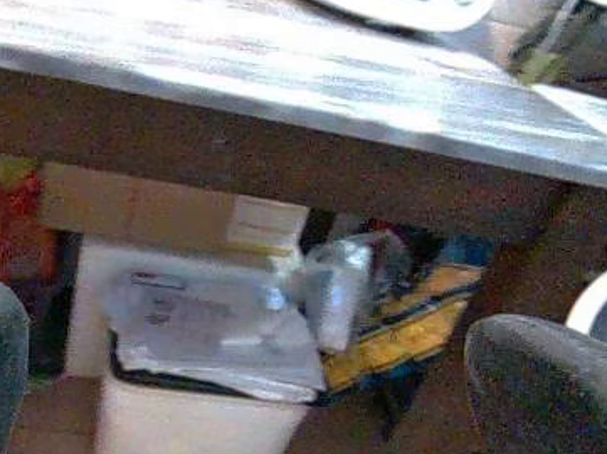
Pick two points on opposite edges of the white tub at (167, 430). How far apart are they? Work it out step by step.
Actual size ≈ 28.9 cm
Endpoints: (95, 417), (282, 453)
Apparent size = √((282 − 95)² + (453 − 417)²) = 190 px
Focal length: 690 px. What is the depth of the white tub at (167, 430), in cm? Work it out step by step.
Depth = focal length × actual size / apparent size = 690 × 28.9 / 190 = 105.0 cm
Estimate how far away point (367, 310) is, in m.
1.10
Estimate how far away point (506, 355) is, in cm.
9.2
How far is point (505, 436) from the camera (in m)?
0.09
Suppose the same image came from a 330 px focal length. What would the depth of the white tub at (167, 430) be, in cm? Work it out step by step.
Depth = focal length × actual size / apparent size = 330 × 28.9 / 190 = 50.2 cm
